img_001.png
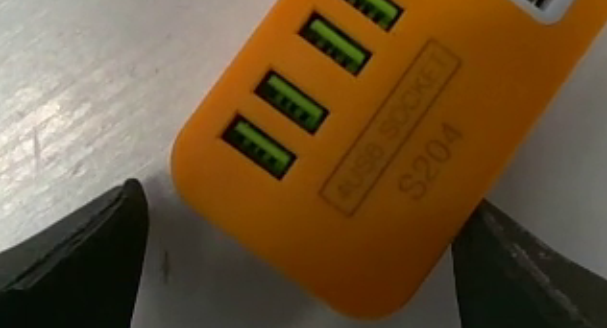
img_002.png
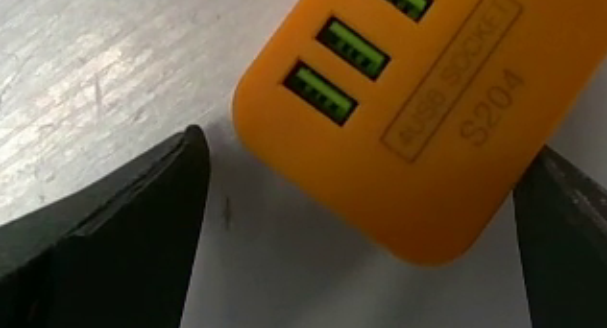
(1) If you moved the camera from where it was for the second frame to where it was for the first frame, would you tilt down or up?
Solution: Up.
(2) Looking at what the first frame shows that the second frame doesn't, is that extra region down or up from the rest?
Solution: Up.
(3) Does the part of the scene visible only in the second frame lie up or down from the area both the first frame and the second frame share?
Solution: Down.
